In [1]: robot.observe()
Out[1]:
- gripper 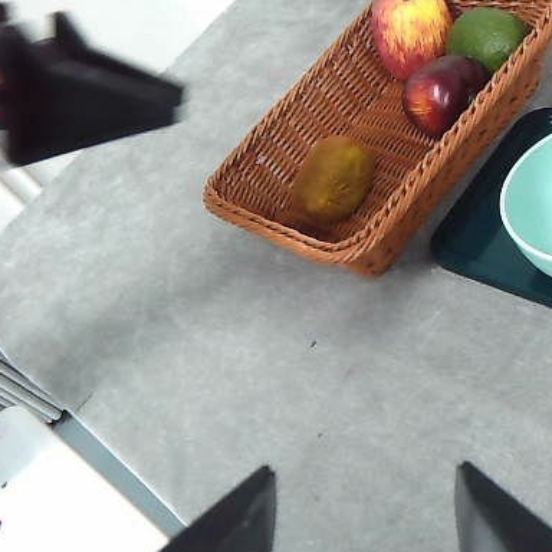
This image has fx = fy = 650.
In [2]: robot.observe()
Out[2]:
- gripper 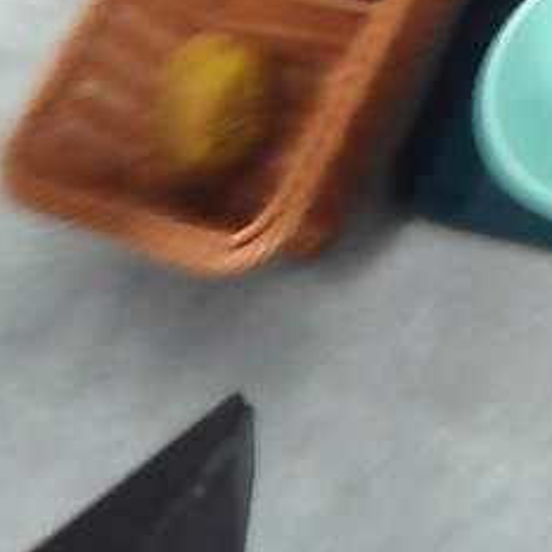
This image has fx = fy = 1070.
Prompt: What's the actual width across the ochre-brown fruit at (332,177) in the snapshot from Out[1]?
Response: ~5.6 centimeters

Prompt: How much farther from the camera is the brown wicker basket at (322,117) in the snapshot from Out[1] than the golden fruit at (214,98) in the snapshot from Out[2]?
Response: 9.7 centimeters

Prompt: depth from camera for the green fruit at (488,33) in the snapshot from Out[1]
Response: ~50.2 centimeters

